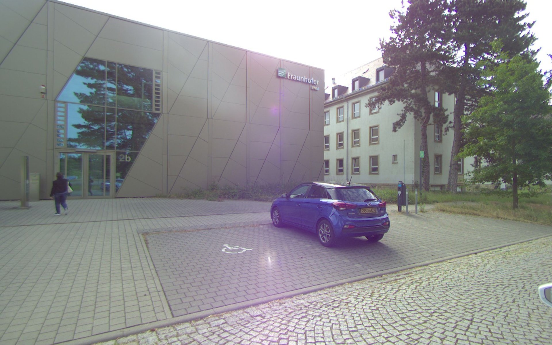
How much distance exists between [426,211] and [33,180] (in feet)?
60.9

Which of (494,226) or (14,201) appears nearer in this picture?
(494,226)

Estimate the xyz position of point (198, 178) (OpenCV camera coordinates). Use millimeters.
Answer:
(-5102, 231, 18222)

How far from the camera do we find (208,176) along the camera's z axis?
18.5 metres

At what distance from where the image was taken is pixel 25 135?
13.9 metres

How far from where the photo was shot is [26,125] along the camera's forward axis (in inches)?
549

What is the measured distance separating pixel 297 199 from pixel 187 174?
1191 cm

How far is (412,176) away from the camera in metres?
29.3

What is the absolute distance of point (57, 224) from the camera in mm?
8113

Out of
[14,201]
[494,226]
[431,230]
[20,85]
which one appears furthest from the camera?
[20,85]

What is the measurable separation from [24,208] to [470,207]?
19.0 m

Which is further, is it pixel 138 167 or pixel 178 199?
pixel 138 167

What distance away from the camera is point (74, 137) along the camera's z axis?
32.3 metres

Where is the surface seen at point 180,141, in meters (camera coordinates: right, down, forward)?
(-6.09, -1.99, 17.70)

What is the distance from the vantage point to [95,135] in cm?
3549

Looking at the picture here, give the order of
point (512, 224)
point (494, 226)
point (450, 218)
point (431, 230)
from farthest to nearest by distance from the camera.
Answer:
1. point (450, 218)
2. point (512, 224)
3. point (494, 226)
4. point (431, 230)

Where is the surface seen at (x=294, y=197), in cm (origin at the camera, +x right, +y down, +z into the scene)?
(46, 63, 808)

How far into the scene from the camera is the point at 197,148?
18178 mm

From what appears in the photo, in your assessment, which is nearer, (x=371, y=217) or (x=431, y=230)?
(x=371, y=217)

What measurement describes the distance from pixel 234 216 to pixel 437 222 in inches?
283

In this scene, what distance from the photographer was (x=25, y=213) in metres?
9.83

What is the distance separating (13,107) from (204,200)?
10.2 m

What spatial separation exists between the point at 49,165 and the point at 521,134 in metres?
24.2
